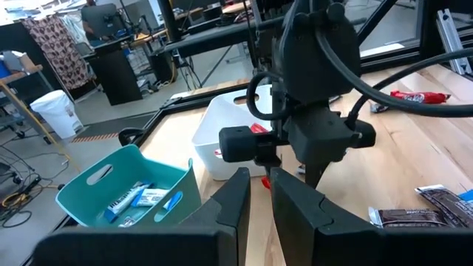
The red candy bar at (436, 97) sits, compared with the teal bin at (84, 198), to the right in the photo.
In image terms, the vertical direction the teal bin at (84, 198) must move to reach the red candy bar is up.
